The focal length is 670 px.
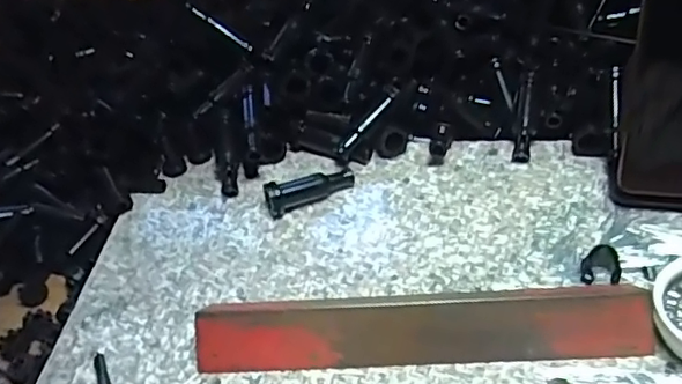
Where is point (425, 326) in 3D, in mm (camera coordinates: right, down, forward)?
(49, 78, 388)

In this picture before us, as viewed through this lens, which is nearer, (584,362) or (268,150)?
(584,362)

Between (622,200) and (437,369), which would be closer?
(437,369)

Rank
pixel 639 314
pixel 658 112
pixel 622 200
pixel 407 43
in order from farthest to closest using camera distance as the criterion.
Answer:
pixel 658 112 → pixel 407 43 → pixel 622 200 → pixel 639 314

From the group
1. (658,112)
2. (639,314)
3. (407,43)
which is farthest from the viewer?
(658,112)

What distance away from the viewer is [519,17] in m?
0.55

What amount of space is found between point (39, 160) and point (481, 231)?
34.4cm

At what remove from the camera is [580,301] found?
14.86 inches

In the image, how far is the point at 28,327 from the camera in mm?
460

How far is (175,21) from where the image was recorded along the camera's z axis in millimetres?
634

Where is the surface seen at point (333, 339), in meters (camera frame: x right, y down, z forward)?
(-0.004, 0.086, 0.390)

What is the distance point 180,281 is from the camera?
45.6 cm

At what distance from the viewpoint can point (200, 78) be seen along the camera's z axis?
0.55m

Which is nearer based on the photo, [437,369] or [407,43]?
[437,369]

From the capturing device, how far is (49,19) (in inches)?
28.95

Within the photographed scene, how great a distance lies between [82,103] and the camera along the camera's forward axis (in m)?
0.56

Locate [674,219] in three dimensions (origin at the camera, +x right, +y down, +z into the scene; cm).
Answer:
(22.3, 1.8, 44.9)

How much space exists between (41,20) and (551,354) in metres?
0.64

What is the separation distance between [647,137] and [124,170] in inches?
27.00

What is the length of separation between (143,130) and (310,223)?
0.526 feet

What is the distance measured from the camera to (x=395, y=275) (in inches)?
17.26

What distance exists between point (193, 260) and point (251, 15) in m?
0.24

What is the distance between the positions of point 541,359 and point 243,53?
34.1 centimetres
